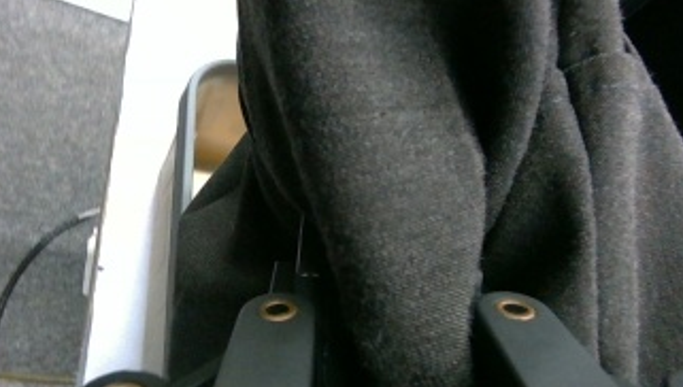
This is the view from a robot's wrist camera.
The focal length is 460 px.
Seen from the camera, the spot at (x=198, y=96) lies at a depth of 260 mm.
In camera coordinates, the spot at (x=460, y=258) has a depth of 73 mm.
Of the spot at (x=98, y=194) and the cloth at (x=432, y=152), the lower depth value goes to the cloth at (x=432, y=152).
Subtracting the depth of the spot at (x=445, y=15) from that of the spot at (x=658, y=268) gives 28 mm.
In this image, the depth of the spot at (x=675, y=169) is roughly 107 mm.
